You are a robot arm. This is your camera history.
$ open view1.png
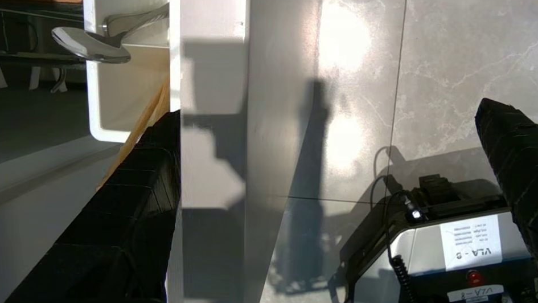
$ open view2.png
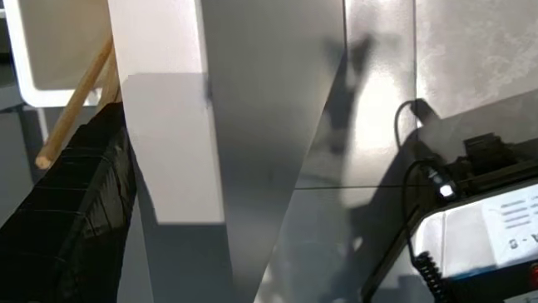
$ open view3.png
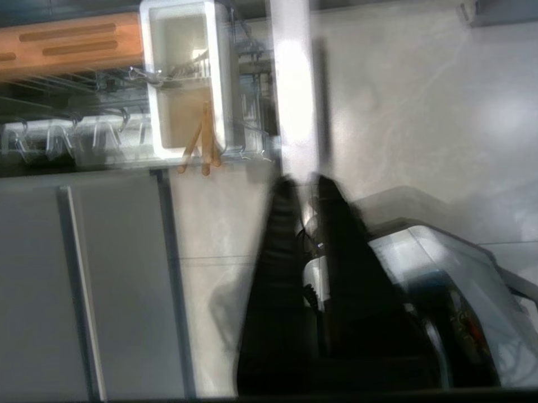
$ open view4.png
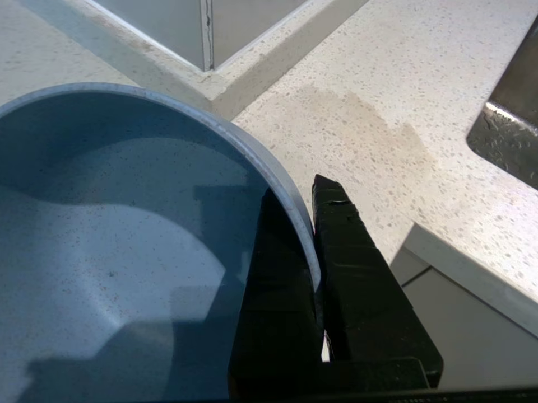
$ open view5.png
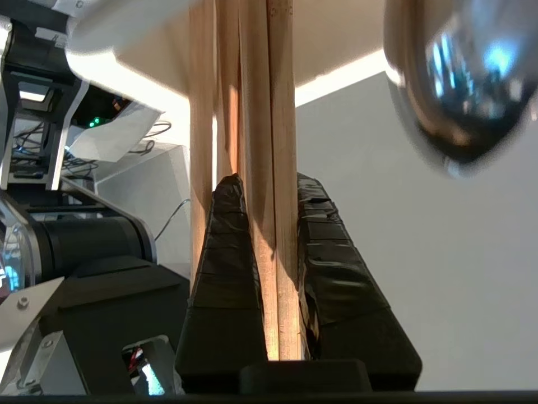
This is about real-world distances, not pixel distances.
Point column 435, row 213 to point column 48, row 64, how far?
32.7 in
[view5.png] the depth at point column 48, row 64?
23.1 in
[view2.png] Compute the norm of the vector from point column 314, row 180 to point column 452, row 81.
10.9 in
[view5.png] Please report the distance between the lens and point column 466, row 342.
31.4 in
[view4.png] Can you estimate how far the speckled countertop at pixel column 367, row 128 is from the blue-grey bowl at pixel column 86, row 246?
10.5 in
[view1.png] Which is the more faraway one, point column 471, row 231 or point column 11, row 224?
point column 471, row 231
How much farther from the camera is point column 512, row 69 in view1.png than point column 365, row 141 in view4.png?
15.9 in
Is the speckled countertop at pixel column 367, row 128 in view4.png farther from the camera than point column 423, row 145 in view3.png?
no
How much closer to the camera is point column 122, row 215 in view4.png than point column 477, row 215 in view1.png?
17.9 in
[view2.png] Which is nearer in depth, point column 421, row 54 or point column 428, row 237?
point column 428, row 237
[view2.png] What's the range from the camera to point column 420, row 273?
26.3 in
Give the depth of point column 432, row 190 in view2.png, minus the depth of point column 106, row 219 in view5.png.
7.6 in
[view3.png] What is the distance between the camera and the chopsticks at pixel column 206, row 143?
15.3 in
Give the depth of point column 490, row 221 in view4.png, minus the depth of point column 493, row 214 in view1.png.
-11.8 in
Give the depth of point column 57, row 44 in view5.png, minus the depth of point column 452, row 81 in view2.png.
-10.8 in
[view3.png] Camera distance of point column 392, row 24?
32.8 in
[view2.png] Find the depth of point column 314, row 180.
35.8 in
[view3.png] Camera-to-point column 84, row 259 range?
23.5 in
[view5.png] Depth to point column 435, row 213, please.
33.5 in
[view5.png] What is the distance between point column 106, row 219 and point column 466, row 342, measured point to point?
29.8 in
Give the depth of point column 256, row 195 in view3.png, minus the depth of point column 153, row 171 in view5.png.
-23.3 in
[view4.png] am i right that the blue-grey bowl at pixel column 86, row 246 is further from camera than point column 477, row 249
no
